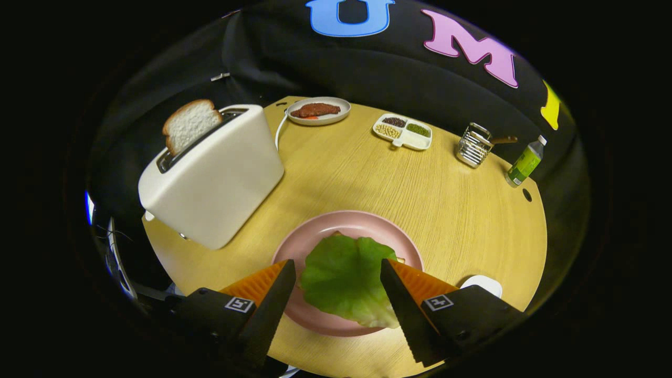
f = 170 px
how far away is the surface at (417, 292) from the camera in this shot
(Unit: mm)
82 mm

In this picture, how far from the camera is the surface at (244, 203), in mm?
234 mm

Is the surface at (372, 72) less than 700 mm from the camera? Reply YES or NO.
YES

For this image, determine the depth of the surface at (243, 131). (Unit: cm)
17.3 cm

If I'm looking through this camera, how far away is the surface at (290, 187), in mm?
307 mm

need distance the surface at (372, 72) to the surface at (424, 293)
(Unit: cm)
64.3 cm

